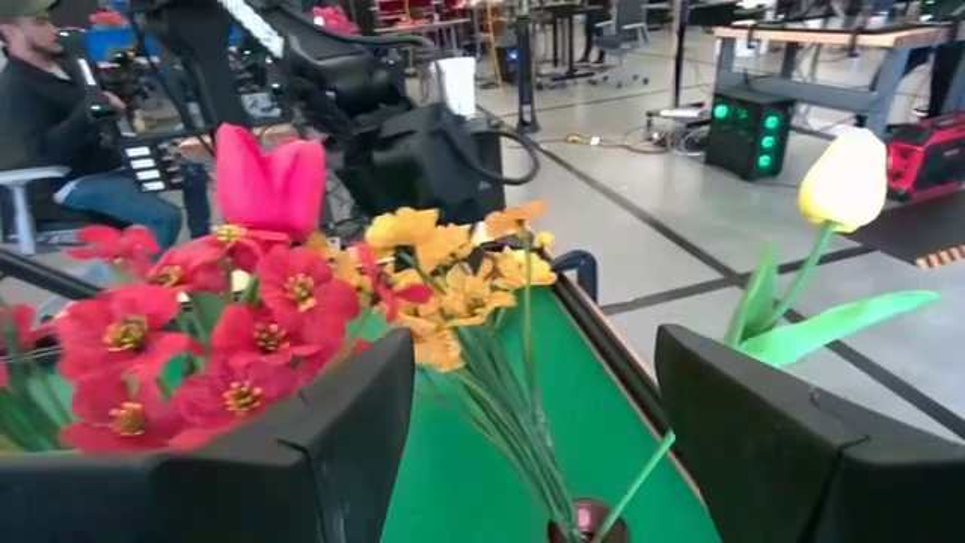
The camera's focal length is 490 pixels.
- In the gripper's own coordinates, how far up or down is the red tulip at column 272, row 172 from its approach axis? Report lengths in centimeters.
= 2.4 up
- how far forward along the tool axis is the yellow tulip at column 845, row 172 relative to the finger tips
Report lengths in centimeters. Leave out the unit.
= 12.5
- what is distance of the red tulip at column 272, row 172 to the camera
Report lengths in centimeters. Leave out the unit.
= 18.9
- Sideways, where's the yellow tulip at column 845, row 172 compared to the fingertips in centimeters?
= 15.6 to the right
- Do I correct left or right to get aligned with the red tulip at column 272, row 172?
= left
